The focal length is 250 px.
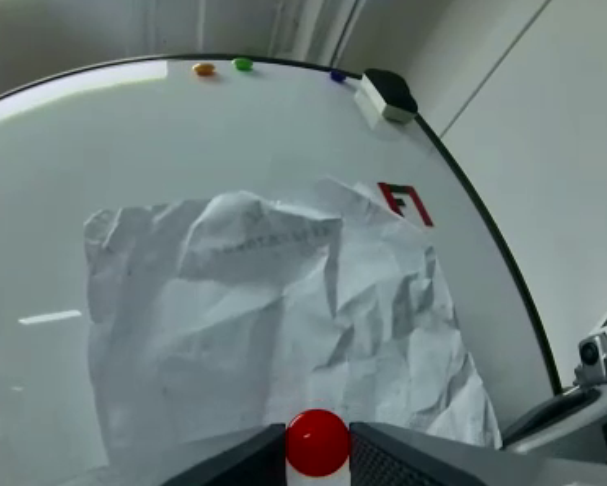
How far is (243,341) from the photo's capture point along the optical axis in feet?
0.411

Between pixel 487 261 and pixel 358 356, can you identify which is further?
pixel 487 261

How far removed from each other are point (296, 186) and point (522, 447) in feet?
0.786

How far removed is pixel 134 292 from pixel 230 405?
0.089 meters

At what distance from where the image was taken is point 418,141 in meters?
0.347

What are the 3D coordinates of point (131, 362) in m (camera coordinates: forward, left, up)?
(0.110, 0.096, -0.060)

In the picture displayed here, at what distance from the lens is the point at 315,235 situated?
0.184 meters

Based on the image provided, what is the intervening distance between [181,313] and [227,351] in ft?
0.115

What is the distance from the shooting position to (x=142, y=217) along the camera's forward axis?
164 mm

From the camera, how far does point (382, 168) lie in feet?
0.891

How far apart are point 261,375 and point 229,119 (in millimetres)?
251

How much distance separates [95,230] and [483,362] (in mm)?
321

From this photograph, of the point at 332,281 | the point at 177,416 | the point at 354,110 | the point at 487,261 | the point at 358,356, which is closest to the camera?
the point at 177,416

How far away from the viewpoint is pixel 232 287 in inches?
5.49

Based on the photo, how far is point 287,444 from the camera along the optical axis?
0.079 metres

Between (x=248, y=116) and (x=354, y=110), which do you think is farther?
(x=354, y=110)

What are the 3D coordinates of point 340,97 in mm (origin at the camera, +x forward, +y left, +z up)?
(360, -51, 221)

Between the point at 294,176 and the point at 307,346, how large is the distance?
0.146m

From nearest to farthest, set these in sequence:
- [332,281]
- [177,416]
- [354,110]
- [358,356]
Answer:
[177,416] < [358,356] < [332,281] < [354,110]

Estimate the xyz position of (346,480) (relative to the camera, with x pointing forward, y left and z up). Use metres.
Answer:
(0.088, -0.021, -0.120)

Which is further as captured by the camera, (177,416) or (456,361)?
(456,361)

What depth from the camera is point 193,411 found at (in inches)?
3.83

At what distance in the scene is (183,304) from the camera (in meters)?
0.132
